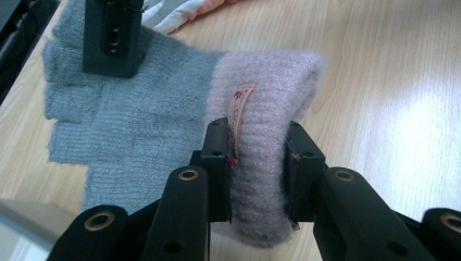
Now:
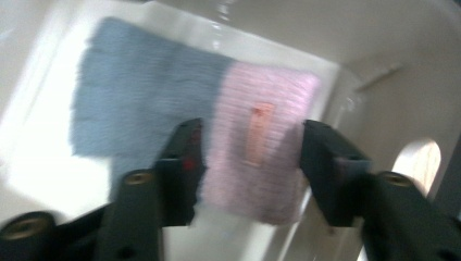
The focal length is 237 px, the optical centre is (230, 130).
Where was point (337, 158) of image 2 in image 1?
on the gripper
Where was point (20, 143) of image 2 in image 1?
out of view
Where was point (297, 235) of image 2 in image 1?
out of view
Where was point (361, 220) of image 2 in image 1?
on the gripper
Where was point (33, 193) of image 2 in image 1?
out of view
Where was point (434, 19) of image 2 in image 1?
out of view
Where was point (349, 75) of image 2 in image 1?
out of view
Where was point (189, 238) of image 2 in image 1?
out of view
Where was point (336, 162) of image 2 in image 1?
on the gripper
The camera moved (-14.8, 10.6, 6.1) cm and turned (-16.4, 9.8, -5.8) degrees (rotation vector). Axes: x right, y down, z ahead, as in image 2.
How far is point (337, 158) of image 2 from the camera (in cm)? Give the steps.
Same point in image 1: it moves with the camera, so can't triangulate
Depth ≈ 7.4 cm
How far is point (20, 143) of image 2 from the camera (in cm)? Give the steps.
Same point in image 1: out of view, so can't triangulate
Depth ≈ 18.2 cm
